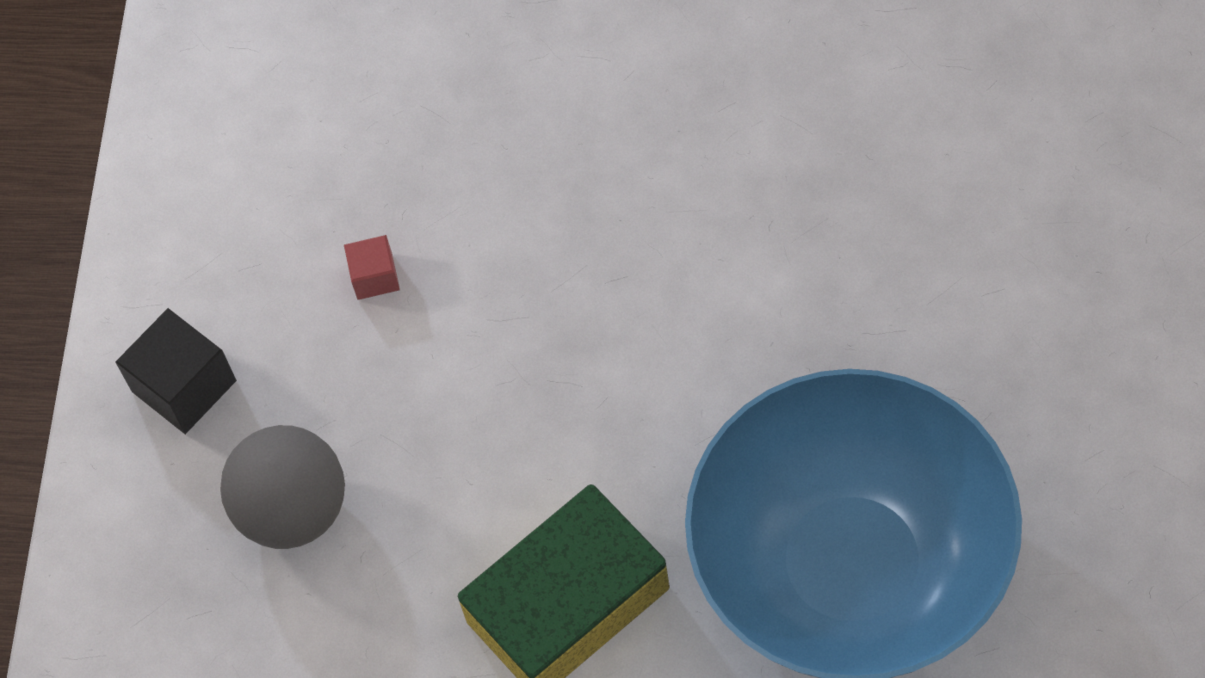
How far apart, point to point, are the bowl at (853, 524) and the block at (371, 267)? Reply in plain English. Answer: The block at (371, 267) lies at a distance from the bowl at (853, 524) of about 0.31 m.
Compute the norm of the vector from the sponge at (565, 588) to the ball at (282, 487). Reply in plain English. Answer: The ball at (282, 487) lies at a distance from the sponge at (565, 588) of about 0.16 m.
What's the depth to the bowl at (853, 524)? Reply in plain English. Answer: The depth of the bowl at (853, 524) is 1.48 m.
